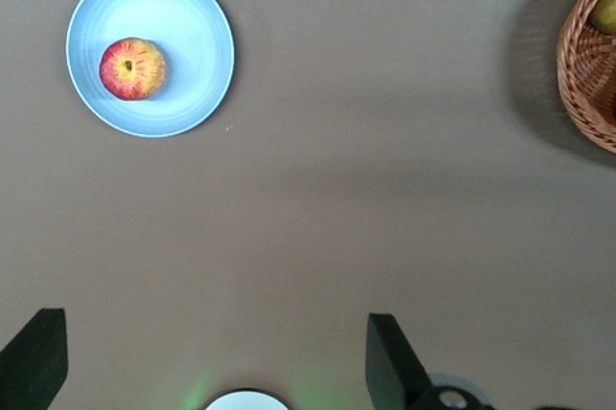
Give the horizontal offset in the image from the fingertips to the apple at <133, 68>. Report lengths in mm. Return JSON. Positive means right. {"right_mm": -120}
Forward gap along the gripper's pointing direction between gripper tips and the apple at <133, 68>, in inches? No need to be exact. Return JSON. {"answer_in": 16}
